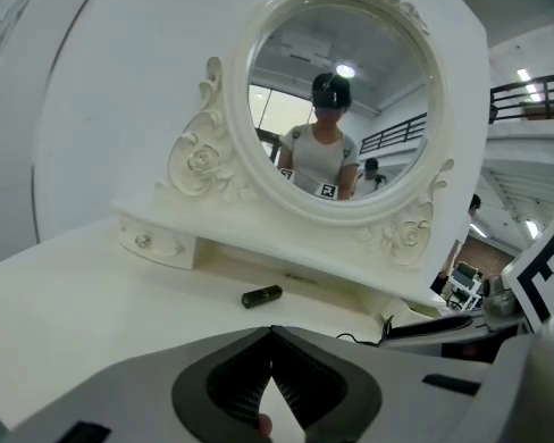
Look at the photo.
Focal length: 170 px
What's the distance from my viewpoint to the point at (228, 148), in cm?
33.2cm from the camera.
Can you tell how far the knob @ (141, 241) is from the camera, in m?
It's roughly 0.240m from the lens.
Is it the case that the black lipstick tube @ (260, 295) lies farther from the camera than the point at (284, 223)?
No
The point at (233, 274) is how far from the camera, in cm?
I'd estimate 31.4cm.
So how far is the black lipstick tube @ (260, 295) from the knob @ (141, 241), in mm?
Close to 220mm.
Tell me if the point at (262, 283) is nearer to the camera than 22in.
Yes
